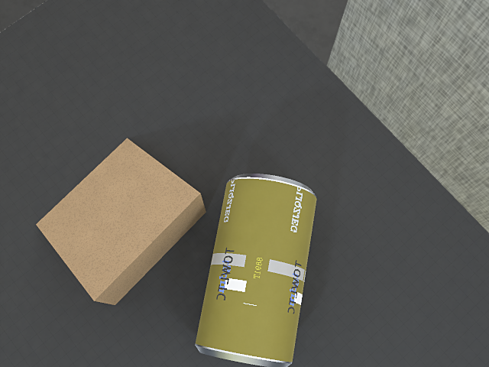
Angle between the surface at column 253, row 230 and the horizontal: 14°
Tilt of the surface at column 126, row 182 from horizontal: 34°
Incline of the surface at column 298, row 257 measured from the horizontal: 49°
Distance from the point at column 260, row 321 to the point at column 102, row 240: 12.4 centimeters
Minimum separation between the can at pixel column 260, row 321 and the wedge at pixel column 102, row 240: 1.4 centimeters
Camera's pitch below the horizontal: 75°
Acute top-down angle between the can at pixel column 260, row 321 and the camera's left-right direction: 80°
